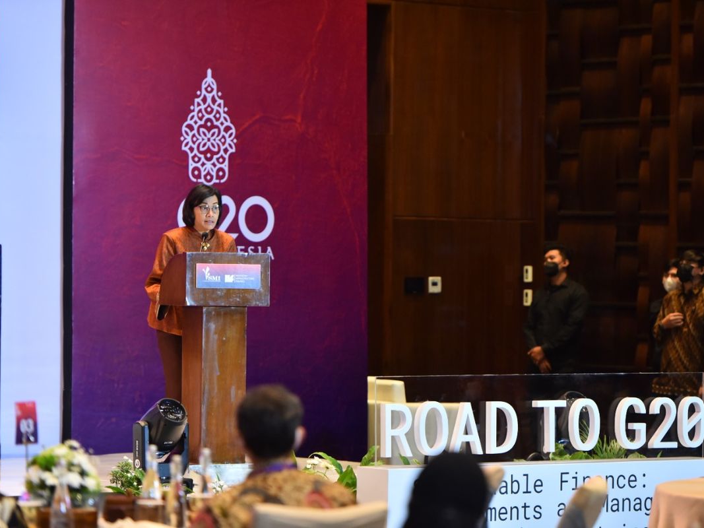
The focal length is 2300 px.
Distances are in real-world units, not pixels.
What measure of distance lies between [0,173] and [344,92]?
3133mm

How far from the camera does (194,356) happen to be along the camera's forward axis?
11.2 metres

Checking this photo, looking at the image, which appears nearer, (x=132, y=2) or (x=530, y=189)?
(x=132, y=2)

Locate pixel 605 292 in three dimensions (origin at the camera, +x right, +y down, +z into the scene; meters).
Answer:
(1.94, 0.21, 17.63)

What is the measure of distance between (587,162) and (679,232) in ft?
4.70

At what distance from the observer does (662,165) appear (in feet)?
56.2

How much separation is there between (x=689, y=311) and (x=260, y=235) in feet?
9.60

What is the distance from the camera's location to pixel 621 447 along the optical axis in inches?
417

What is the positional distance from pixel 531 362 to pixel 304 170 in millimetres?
2093

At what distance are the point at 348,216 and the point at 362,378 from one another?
119 cm

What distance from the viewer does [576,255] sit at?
58.9ft

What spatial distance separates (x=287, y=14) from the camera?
15779 millimetres

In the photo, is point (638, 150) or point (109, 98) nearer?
point (109, 98)

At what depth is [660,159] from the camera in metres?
17.1

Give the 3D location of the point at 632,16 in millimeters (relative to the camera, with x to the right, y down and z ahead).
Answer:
(2141, -1887, 17590)

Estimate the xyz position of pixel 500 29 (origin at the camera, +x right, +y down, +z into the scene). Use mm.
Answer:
(1164, -1839, 18062)

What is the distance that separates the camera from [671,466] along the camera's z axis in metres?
10.7

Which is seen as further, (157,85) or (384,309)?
(384,309)

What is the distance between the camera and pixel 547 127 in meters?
18.2

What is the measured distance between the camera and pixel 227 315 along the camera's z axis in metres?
11.2

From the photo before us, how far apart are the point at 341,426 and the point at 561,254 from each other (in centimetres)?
202
